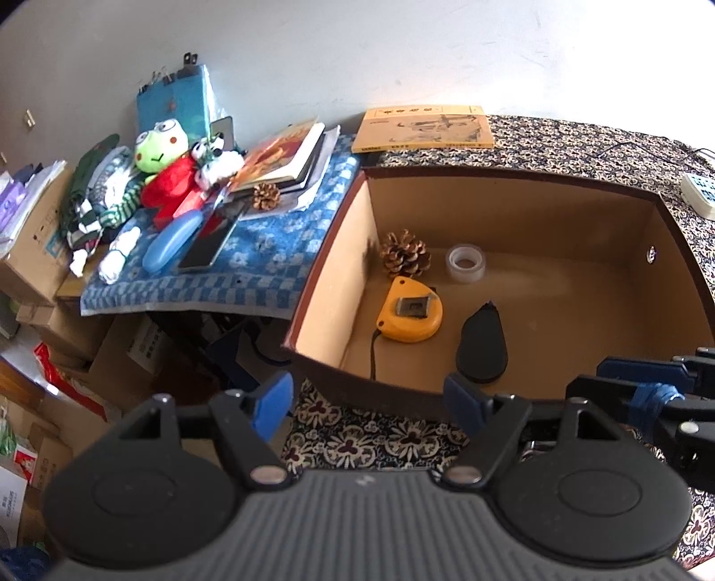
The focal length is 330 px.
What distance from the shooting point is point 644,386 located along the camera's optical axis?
94 millimetres

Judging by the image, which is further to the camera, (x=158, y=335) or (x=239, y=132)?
(x=158, y=335)

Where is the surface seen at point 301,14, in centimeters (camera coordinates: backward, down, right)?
(-49.2, -58.6, -13.9)

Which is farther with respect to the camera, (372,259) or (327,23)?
(327,23)

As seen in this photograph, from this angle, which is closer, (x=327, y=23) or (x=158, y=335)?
(x=327, y=23)

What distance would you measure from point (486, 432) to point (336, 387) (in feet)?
0.521

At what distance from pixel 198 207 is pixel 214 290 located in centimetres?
26.6

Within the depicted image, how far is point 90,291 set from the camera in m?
0.529

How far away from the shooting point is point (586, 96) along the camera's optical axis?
0.501m

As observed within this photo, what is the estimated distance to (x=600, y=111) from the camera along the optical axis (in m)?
0.512

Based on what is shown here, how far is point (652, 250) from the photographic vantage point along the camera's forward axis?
0.253 metres

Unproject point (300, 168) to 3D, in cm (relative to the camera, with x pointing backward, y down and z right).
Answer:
(-55.8, -23.1, -12.3)

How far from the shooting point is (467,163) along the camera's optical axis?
0.490 m

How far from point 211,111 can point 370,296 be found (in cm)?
64.1

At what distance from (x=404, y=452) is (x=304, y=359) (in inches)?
4.86

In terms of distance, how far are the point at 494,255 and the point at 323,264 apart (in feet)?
0.674

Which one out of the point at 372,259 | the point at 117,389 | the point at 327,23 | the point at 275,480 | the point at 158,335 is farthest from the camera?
the point at 158,335

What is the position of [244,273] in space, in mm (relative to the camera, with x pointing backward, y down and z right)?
(-438, -33, -172)

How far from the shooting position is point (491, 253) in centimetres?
36.0

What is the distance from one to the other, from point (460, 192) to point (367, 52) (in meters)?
0.477

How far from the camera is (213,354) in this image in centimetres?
84.2

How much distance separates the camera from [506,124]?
1.848 feet

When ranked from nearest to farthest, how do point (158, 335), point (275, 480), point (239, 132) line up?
1. point (275, 480)
2. point (239, 132)
3. point (158, 335)
